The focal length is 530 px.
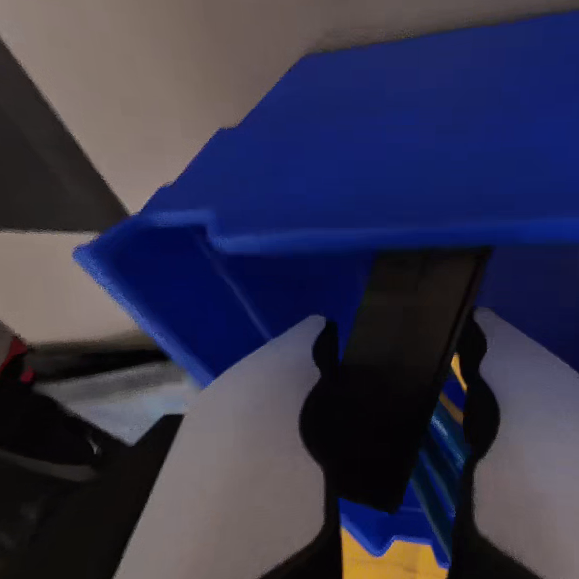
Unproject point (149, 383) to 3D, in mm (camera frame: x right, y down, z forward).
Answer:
(-85, 67, 369)

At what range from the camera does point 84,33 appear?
0.707 ft

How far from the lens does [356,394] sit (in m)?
0.114

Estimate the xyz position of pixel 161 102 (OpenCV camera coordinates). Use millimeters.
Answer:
(-43, -66, 224)

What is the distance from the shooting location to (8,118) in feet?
0.867

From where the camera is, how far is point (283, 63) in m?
0.191

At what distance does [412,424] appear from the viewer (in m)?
0.108

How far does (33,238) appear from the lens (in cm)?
33.2

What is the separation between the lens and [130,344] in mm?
393

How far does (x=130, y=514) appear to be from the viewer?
77mm

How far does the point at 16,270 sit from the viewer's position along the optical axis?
0.366 meters
